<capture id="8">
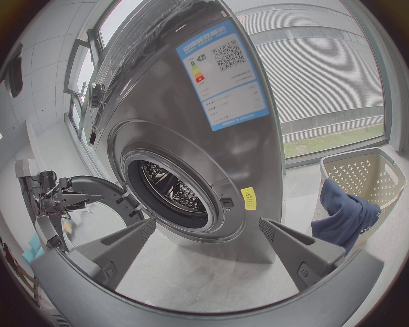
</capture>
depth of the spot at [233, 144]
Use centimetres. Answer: 13.1 centimeters
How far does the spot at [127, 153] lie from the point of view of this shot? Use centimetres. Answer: 24.2 centimeters
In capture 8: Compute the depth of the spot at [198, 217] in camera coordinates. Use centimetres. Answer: 38.5 centimeters
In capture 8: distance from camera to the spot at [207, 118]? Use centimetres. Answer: 12.4 centimeters
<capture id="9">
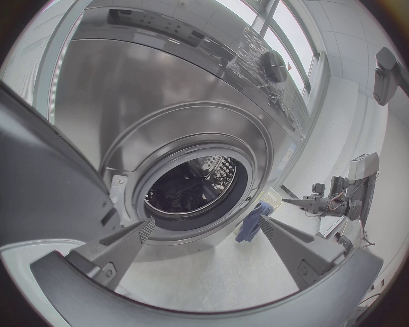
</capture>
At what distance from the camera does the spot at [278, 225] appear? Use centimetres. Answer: 7.1 centimeters
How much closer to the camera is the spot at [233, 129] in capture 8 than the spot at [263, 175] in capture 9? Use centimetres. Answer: 20.1 centimeters
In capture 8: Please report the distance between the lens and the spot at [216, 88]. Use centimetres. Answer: 10.2 centimeters
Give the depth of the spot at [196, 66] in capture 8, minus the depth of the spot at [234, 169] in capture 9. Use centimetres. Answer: -27.2 centimeters
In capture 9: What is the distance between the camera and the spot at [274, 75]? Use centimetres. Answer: 13.7 centimeters
